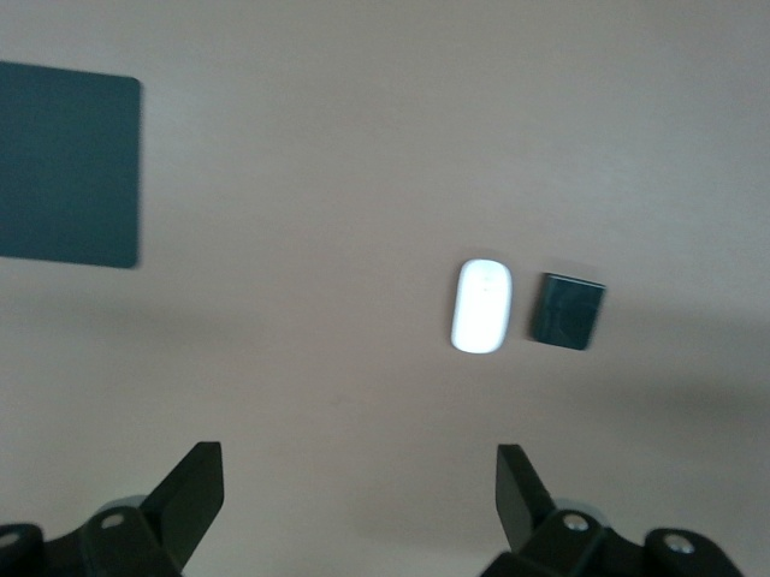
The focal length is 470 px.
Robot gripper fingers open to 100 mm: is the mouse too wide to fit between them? No
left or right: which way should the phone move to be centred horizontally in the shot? Left
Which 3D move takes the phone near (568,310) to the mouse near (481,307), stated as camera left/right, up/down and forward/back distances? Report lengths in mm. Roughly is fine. 109 mm left, 5 mm up, 20 mm back
